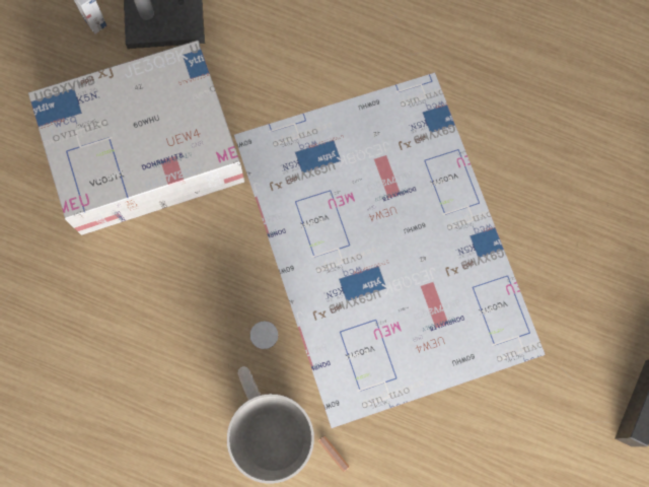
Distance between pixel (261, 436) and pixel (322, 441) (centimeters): 6 cm
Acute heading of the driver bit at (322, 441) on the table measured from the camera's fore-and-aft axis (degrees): 44 deg
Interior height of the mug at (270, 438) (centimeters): 9 cm
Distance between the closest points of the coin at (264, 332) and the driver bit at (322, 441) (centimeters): 9 cm
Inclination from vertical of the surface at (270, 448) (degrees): 90 deg
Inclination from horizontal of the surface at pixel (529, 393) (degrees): 0 deg
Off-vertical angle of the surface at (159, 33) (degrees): 90 deg
